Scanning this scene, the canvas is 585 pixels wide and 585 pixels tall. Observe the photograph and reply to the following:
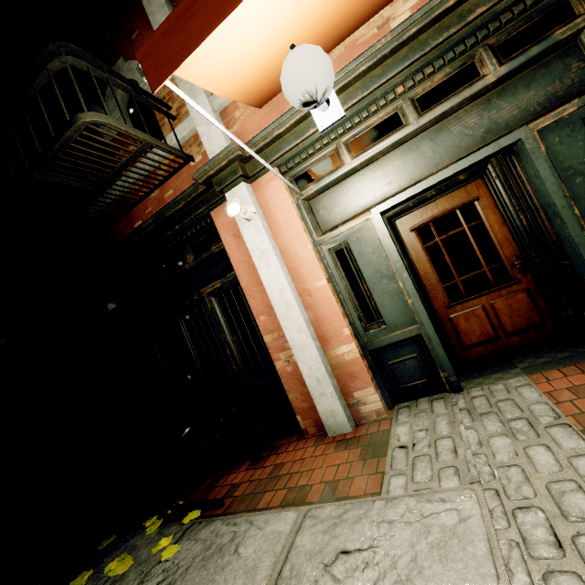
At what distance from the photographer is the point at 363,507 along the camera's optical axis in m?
2.00

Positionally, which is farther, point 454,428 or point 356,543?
point 454,428

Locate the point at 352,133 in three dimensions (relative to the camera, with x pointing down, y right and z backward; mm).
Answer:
(-1725, 651, -3182)

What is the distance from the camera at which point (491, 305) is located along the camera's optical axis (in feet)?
12.5

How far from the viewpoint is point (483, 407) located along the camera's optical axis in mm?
2559

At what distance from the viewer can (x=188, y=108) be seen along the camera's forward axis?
362 centimetres

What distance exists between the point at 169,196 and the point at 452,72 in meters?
3.56

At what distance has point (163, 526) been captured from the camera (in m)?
2.89

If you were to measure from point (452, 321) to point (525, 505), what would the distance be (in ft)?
8.97

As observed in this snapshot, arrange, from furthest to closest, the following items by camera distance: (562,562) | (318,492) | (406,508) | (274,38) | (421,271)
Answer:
(421,271)
(318,492)
(274,38)
(406,508)
(562,562)

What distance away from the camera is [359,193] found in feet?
10.8

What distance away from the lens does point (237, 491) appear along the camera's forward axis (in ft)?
9.84

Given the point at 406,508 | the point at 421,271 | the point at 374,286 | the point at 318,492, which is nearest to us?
the point at 406,508

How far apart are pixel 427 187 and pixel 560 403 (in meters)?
2.14

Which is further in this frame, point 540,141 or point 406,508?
point 540,141

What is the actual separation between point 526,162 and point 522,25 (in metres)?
1.16

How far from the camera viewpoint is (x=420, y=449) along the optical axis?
2.36 meters

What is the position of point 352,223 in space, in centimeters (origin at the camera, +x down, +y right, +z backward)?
(-77, 67, -327)

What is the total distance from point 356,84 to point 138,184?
2912 millimetres

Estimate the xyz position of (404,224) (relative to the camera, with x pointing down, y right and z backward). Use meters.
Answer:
(-0.96, 1.57, -4.11)

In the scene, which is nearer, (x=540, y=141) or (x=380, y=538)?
(x=380, y=538)

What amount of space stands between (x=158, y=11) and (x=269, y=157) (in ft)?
7.96

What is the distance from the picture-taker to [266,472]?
3131 mm
